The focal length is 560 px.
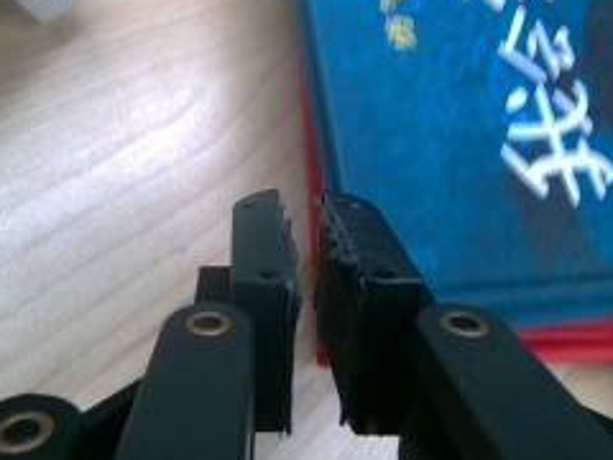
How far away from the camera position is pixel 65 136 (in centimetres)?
11.8

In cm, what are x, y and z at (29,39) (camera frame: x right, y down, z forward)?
(-6.3, -4.4, 12.0)

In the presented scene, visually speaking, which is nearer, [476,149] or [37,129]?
[37,129]

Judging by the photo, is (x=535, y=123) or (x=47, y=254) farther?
(x=535, y=123)

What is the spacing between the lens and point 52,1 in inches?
4.41

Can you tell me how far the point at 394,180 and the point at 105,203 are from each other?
70 millimetres

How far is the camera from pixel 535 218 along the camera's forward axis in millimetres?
152

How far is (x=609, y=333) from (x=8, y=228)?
6.07 inches

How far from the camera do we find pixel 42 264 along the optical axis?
10.9cm

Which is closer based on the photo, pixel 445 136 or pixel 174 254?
pixel 174 254

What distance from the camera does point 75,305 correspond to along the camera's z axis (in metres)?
0.110

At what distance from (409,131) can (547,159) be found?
0.042 meters

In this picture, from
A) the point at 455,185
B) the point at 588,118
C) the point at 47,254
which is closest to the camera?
the point at 47,254

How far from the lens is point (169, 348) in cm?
6.7

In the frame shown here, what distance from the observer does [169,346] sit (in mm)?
67

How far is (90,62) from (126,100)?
0.48 inches

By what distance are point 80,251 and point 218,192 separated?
3.5 centimetres

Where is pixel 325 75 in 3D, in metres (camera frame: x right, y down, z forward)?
(0.004, -0.039, 0.142)

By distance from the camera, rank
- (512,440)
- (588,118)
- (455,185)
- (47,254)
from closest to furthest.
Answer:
(512,440), (47,254), (455,185), (588,118)

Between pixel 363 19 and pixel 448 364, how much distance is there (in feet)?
0.362

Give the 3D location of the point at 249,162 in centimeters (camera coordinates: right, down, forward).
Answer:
(-1.4, -1.7, 13.7)

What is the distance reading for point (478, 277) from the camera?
135mm

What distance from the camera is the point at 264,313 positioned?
7.8cm
